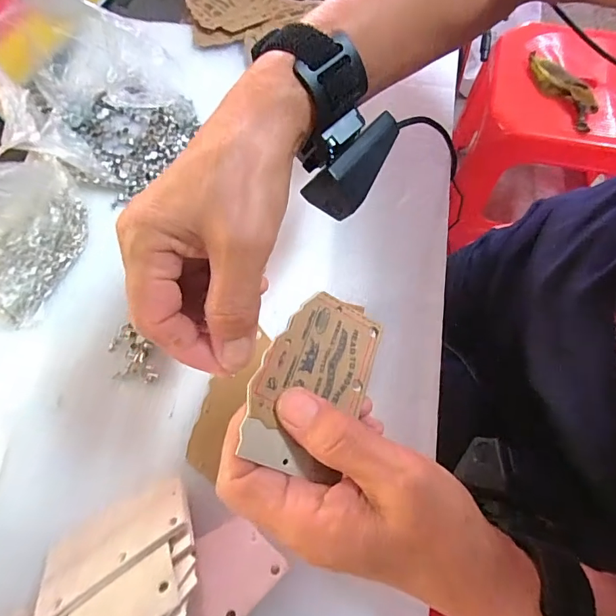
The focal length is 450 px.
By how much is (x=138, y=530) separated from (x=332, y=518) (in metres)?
0.158

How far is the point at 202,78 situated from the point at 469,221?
71.3 centimetres

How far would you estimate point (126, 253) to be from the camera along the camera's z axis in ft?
0.661

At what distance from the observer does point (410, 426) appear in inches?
12.39

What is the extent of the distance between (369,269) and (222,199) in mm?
178

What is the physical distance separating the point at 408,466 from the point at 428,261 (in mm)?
196

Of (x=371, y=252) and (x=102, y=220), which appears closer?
(x=371, y=252)

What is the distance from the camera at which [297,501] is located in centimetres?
19.3

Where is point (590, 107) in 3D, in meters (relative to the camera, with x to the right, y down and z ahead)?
(0.469, -0.332, 0.652)

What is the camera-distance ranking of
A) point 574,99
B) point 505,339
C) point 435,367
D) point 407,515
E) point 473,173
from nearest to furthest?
point 407,515 → point 435,367 → point 505,339 → point 574,99 → point 473,173

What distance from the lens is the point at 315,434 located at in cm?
19.7

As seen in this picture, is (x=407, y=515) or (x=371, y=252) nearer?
(x=407, y=515)

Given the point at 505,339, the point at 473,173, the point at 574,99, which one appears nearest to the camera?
the point at 505,339

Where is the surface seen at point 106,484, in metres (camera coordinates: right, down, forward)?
(-0.131, 0.115, 0.337)

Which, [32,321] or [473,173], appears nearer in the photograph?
[32,321]

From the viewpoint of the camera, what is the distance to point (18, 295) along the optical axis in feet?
1.196

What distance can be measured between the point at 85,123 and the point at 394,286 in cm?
31.2

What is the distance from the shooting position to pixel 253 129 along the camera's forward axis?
19.5cm

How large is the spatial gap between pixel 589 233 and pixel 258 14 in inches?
14.66

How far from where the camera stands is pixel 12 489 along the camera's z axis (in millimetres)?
346

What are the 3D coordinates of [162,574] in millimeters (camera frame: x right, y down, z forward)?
(-74, 139, 268)

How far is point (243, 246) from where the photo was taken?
0.194 m

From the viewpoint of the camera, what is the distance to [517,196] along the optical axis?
1191mm
